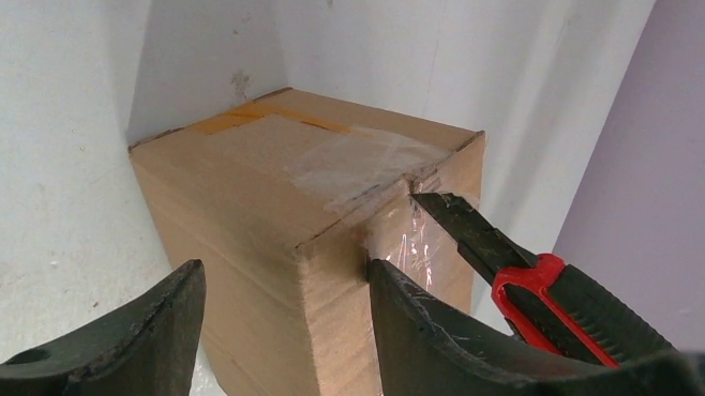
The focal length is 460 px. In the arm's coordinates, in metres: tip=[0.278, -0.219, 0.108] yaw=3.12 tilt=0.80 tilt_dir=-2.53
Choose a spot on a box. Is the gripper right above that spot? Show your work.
Box: pixel (279, 182)
Spot straight below the gripper: (286, 267)
Offset right in the image: about 0.012 m
Offset up in the image: about 0.020 m
Image right, in the arm's axes = (cos(yaw), sin(yaw)) = (cos(3.12), sin(3.12)) = (-1.000, 0.022)
Image up, in the arm's axes = (-sin(yaw), cos(yaw)) = (-0.022, -1.000)
Move = offset right * image right + offset up * image up = 0.012 * (-1.000, 0.022) + 0.020 * (-0.022, -1.000) = (-0.012, -0.020) m
Target = tip + move = (0.278, -0.219) + (-0.012, -0.020) = (0.266, -0.239) m
Distance to move = sqrt((-0.012)^2 + (-0.020)^2) = 0.023 m
Lined up (within 0.02 m)? 0.023 >= 0.02, so no
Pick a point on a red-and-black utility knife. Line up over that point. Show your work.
Red-and-black utility knife: pixel (563, 313)
Spot straight below the gripper: (286, 267)
Offset right in the image: about 0.043 m
Offset up in the image: about 0.001 m
Image right, in the arm's axes = (cos(yaw), sin(yaw)) = (cos(3.12), sin(3.12)) = (-1.000, 0.022)
Image up, in the arm's axes = (-sin(yaw), cos(yaw)) = (-0.022, -1.000)
Move = offset right * image right + offset up * image up = 0.043 * (-1.000, 0.022) + 0.001 * (-0.022, -1.000) = (-0.043, 0.000) m
Target = tip + move = (0.278, -0.219) + (-0.043, 0.000) = (0.235, -0.219) m
Distance to move = sqrt((-0.043)^2 + 0.000^2) = 0.043 m
Lined up before moving (within 0.02 m)? 0.043 >= 0.02, so no
